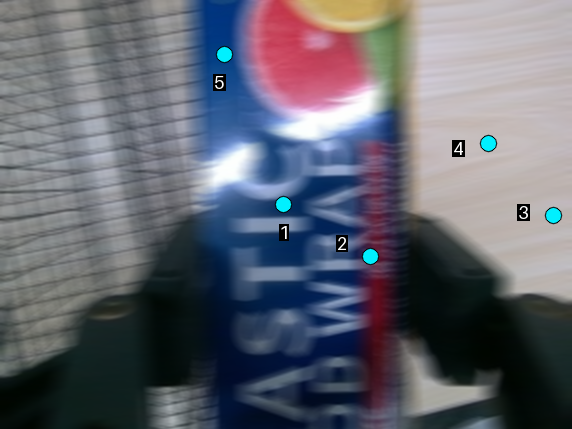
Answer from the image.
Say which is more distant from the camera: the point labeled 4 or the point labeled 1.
point labeled 4
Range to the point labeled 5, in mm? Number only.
79
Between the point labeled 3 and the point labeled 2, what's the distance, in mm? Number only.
379
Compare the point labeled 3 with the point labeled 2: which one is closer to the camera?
point labeled 2
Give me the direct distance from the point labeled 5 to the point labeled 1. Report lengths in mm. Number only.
33
